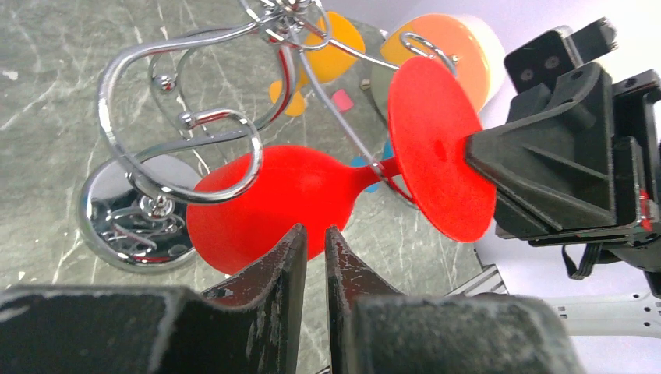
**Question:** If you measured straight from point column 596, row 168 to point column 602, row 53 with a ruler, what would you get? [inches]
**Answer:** 4.2

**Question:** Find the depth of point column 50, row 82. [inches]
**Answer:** 15.2

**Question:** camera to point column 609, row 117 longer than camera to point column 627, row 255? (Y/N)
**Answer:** N.

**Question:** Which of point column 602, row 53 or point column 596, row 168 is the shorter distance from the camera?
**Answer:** point column 596, row 168

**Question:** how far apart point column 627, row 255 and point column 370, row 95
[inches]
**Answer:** 24.6

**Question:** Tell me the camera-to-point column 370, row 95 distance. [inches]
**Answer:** 30.7

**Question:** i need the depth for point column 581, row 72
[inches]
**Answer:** 7.6

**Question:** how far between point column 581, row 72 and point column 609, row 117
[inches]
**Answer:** 1.3

